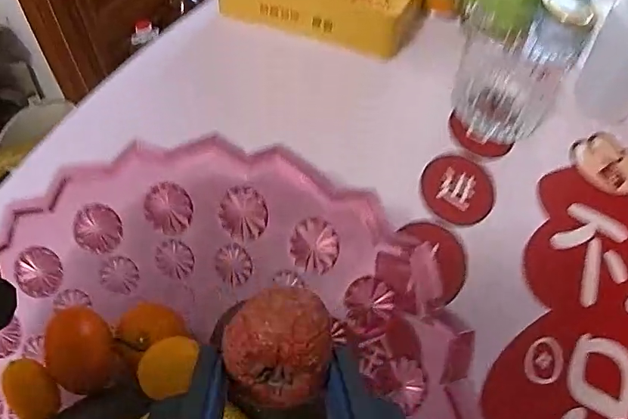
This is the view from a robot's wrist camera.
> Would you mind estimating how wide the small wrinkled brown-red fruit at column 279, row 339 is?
about 27 mm
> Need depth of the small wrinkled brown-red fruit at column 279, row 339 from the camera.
about 107 mm
